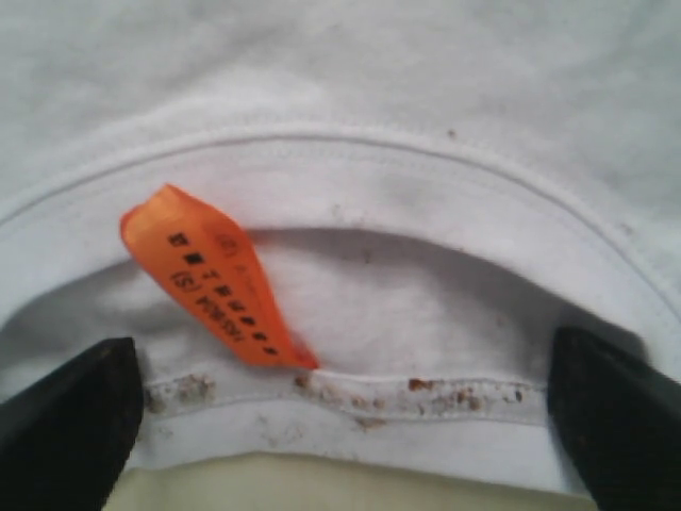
What depth does the camera see the surface at (443, 361) at?
[A] 6 cm
[B] 13 cm
[C] 3 cm
[D] 27 cm
-> [B] 13 cm
The surface at (487, 205) — depth?
[A] 7 cm
[B] 12 cm
-> [B] 12 cm
Estimate, in the real 3D scene, the distance from the surface at (443, 361) to the surface at (487, 205).
[A] 8 cm
[B] 4 cm
-> [B] 4 cm
Which of the surface at (309, 112) and the surface at (436, 342) is the camera farther from?
[A] the surface at (436, 342)
[B] the surface at (309, 112)
-> [A] the surface at (436, 342)
What distance is the surface at (554, 320) from the camera at?
[A] 25 cm
[B] 12 cm
-> [B] 12 cm
What is the direct line distance between the surface at (554, 320) and the surface at (113, 126)?
[A] 8 cm
[B] 4 cm
[C] 5 cm
[D] 11 cm
-> [D] 11 cm
Give the depth of the surface at (129, 151) relative to the camera.
[A] 42 cm
[B] 22 cm
[C] 11 cm
-> [C] 11 cm
I'd like the distance from the camera to the surface at (113, 126).
[A] 11 cm
[B] 6 cm
[C] 2 cm
[D] 3 cm
-> [A] 11 cm
